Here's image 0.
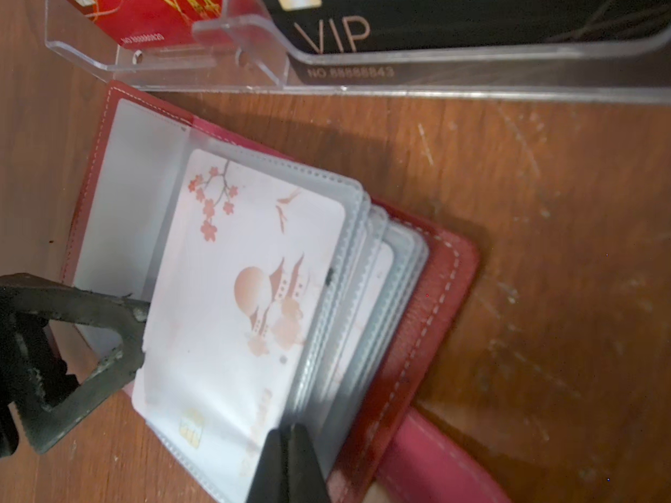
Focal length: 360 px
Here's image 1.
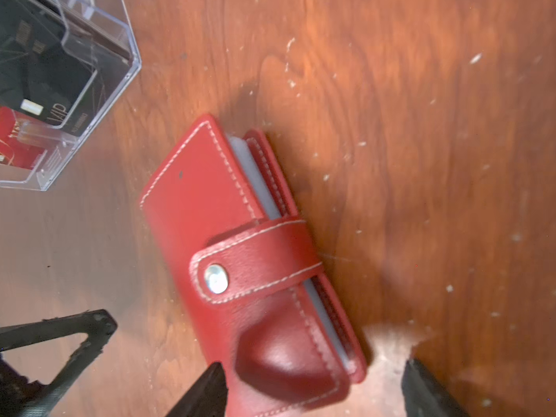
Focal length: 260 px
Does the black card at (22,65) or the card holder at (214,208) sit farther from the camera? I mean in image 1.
The black card
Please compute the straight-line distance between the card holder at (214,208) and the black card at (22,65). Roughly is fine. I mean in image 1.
Roughly 15 cm
